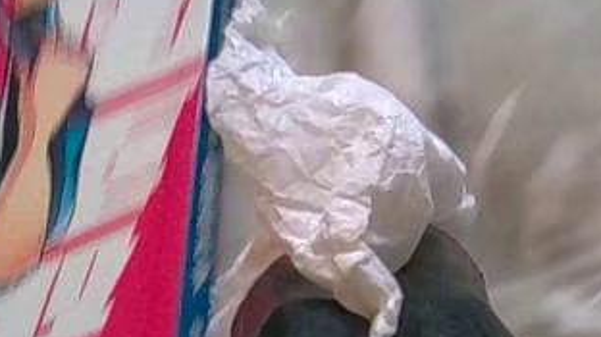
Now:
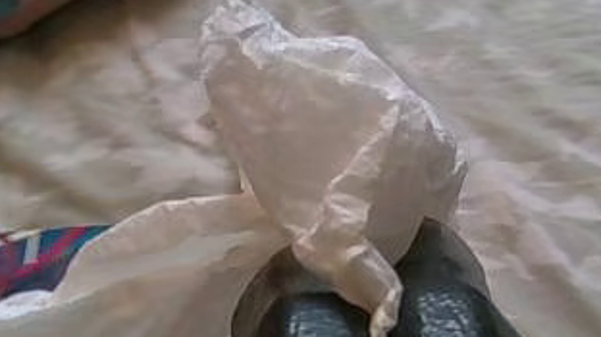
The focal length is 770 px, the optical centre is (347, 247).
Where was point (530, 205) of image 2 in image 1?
out of view
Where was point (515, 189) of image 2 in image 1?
out of view
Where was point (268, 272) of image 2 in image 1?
on the gripper
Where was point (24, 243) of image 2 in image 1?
out of view
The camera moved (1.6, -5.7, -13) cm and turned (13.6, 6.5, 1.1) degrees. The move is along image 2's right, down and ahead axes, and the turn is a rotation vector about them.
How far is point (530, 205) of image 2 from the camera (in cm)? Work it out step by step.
Same point in image 1: out of view, so can't triangulate
Depth by eye ≈ 36.5 cm
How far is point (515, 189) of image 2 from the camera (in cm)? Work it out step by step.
Same point in image 1: out of view, so can't triangulate
Depth by eye ≈ 37.1 cm
